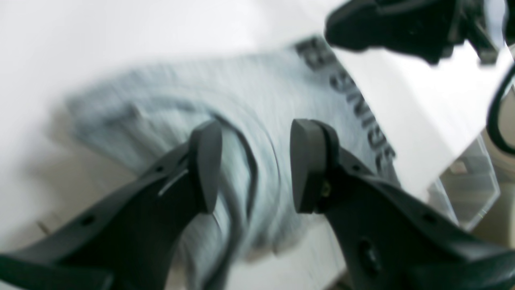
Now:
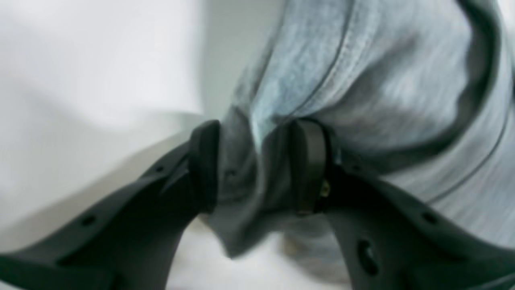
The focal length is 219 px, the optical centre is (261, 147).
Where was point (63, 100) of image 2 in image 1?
[30, 58]
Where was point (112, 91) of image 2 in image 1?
[63, 59]
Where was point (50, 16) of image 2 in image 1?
[40, 17]
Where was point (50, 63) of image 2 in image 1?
[30, 38]
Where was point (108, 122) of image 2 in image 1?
[54, 75]
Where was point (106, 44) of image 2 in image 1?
[69, 35]
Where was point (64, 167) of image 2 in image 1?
[12, 97]
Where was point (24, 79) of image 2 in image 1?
[10, 43]
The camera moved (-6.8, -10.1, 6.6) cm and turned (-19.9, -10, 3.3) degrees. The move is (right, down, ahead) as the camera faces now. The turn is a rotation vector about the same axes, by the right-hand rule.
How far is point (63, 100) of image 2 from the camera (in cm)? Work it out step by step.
In image 1: (30, 58)
Lens distortion: too large to triangulate
Depth ~ 10.7 cm
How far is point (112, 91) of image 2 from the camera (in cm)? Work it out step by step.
In image 1: (63, 59)
Lens distortion: small
With the camera's turn undone = (63, 59) rotated by (19.9, 10, -3.3) degrees = (86, -13)
Disparity in y = -13 - 91 = -104 px
Pixels from centre = -13 - 147 = -160 px
Depth = (focal length * move down - pixels from centre * move ahead) / disparity = (219 * (-10.1) - (-160) * 6.6) / (-104) = (-2211.9 - (-1056)) / (-104) = -1155.9 / (-104) = 11.1 cm
